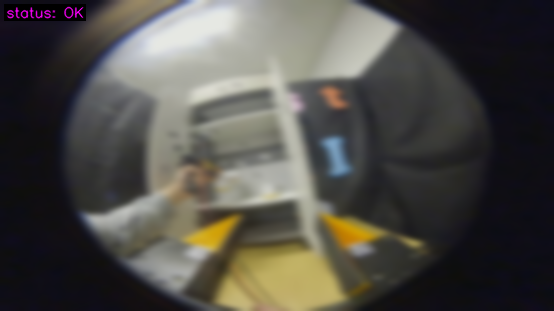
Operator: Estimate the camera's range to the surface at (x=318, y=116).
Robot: 1011 mm
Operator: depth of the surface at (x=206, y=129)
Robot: 699 mm
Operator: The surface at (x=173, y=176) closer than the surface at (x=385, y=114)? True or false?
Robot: true
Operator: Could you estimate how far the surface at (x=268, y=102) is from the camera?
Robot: 832 mm
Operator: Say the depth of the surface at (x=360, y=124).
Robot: 950 mm
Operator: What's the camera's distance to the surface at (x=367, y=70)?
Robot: 833 mm
